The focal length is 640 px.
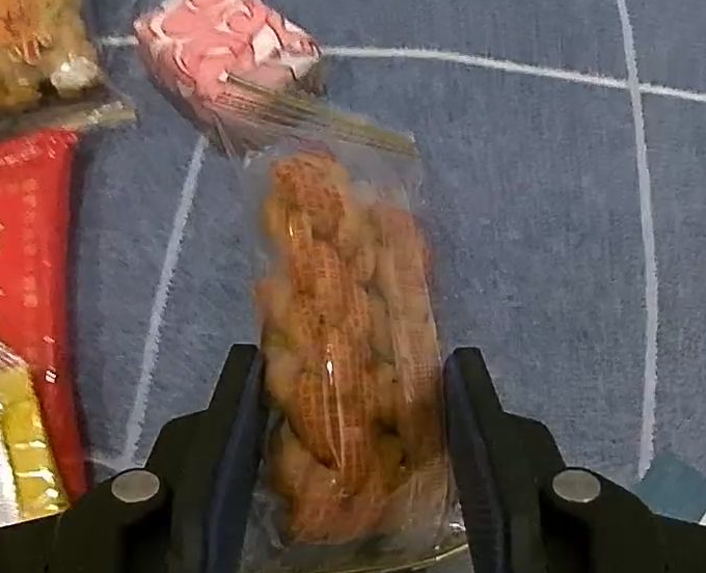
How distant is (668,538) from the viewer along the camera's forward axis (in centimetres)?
7.3

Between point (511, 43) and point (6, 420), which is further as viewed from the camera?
point (511, 43)

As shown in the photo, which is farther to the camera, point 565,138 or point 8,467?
point 565,138

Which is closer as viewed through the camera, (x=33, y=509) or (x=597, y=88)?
(x=33, y=509)

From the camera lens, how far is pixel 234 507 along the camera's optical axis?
0.085m

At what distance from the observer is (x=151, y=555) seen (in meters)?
0.072

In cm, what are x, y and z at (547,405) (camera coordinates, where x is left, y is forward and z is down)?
(-4.6, 14.7, 2.9)

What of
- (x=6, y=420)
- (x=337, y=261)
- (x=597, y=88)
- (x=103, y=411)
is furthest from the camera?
(x=597, y=88)

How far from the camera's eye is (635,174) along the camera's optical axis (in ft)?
0.539

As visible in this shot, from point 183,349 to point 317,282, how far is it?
2.43 inches

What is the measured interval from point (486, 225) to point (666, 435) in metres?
0.071

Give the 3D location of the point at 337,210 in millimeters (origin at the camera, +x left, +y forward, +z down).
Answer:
(3, 117, -14)

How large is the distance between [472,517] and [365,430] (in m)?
0.023

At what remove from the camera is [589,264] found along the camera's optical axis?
0.157m

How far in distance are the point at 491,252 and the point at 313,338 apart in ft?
0.232

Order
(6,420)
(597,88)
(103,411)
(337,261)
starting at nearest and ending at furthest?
(337,261) → (6,420) → (103,411) → (597,88)

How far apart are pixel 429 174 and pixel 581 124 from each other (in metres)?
0.048

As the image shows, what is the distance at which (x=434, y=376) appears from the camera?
0.113 m

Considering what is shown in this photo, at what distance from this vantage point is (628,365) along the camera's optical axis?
0.149m

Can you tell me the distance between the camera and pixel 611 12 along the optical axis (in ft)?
0.596

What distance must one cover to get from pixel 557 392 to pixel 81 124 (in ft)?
0.484

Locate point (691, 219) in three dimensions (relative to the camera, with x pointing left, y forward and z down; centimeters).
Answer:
(-9.4, 15.9, -1.6)

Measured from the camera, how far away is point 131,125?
17.6 centimetres
